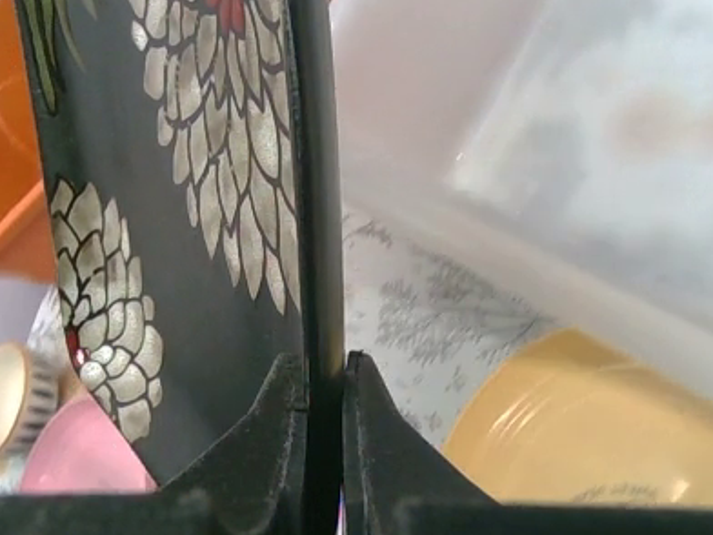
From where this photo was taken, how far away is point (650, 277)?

14.4 inches

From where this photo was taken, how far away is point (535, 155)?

16.8 inches

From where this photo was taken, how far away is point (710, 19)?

15.1 inches

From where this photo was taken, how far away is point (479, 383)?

16.3 inches

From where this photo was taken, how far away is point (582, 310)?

10.1 inches

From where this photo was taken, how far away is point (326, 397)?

4.5 inches

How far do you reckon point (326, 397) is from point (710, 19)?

14.3 inches

